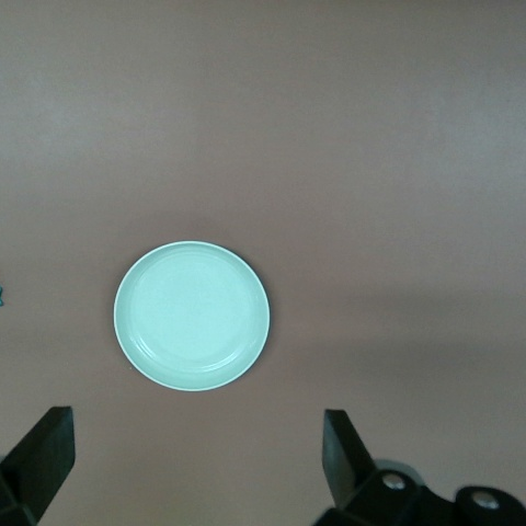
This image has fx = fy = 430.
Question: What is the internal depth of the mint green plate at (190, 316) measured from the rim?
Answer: 0.018 m

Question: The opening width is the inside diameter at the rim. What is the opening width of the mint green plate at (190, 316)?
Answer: 0.187 m

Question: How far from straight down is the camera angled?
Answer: 10°

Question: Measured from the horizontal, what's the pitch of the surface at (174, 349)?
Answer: 5°

